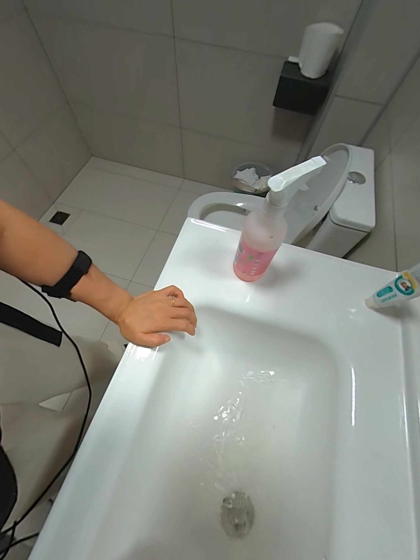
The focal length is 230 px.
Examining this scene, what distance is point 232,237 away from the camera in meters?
0.497

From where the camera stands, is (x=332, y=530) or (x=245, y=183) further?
(x=245, y=183)

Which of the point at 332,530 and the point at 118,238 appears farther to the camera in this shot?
the point at 118,238

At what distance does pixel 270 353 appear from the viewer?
50.2 cm

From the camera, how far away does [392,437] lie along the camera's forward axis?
0.378 meters

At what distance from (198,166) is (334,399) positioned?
62.21 inches

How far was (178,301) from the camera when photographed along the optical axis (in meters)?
0.419

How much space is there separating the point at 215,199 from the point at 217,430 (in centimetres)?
97.4

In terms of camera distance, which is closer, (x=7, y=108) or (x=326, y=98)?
(x=326, y=98)

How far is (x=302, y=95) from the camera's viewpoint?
0.978 metres

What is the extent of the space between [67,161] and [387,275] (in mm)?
1789

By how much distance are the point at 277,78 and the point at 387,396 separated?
4.311ft

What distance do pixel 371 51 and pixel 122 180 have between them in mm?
1540

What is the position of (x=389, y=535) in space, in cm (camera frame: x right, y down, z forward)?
(24.3, 34.7, 31.1)

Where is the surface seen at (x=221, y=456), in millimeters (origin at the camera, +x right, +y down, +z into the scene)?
(23, 346, 450)

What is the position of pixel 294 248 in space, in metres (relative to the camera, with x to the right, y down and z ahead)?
(0.186, -0.069, 0.502)

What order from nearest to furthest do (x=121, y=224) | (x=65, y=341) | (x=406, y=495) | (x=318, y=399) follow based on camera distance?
(x=406, y=495)
(x=318, y=399)
(x=65, y=341)
(x=121, y=224)

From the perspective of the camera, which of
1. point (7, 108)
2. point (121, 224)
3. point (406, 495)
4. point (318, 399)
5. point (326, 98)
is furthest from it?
point (121, 224)

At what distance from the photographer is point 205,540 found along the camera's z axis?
39.2 cm

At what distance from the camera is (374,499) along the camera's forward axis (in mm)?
345

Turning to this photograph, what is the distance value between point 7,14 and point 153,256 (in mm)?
1222

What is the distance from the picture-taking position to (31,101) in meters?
1.185

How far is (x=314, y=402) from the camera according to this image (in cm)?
46.3
